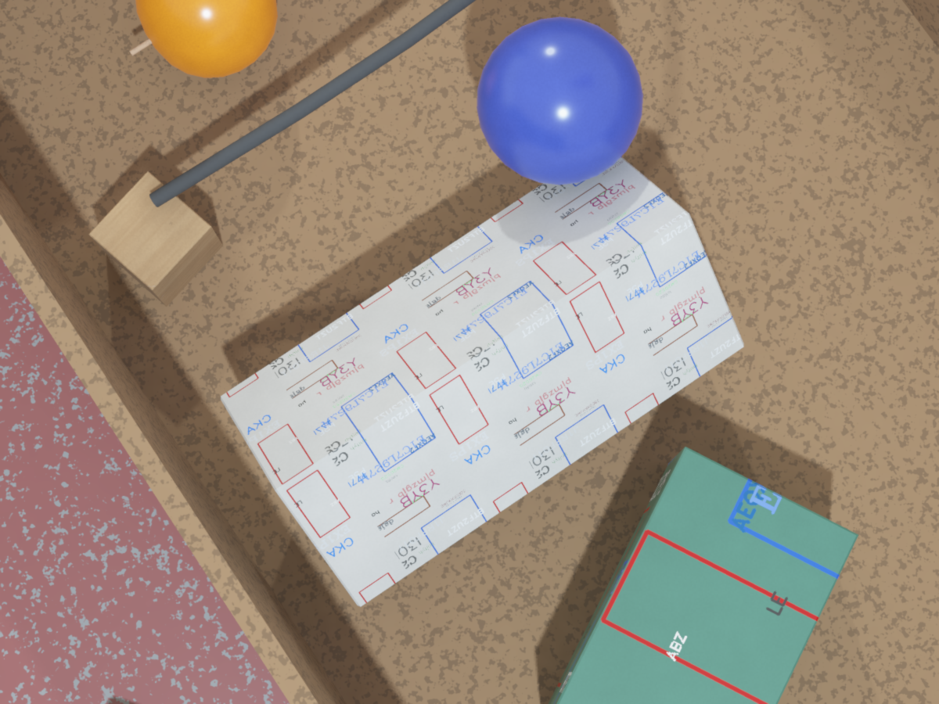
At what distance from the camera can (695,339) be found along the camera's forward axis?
72.4cm

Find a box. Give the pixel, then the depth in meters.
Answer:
(484, 372), 0.687 meters

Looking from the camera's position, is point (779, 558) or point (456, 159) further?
point (456, 159)

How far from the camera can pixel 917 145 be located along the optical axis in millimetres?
801

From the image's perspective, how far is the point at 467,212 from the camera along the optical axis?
796mm

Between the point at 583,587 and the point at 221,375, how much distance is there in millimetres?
184

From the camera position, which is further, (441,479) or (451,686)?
(451,686)

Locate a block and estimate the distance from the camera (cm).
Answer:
(156,240), 75.6 cm

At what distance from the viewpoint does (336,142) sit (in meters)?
0.80

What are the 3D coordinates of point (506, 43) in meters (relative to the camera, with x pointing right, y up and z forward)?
(0.015, 0.122, 0.703)

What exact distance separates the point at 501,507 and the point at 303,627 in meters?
0.11

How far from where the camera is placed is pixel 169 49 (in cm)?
76.3

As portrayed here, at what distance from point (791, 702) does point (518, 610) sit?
0.12 meters

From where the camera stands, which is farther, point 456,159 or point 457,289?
point 456,159

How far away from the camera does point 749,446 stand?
778 mm

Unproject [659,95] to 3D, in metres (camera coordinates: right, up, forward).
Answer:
(0.086, 0.116, 0.805)

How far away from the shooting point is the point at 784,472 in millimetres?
776

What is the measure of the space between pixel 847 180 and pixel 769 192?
0.04 meters

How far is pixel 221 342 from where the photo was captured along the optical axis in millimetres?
786
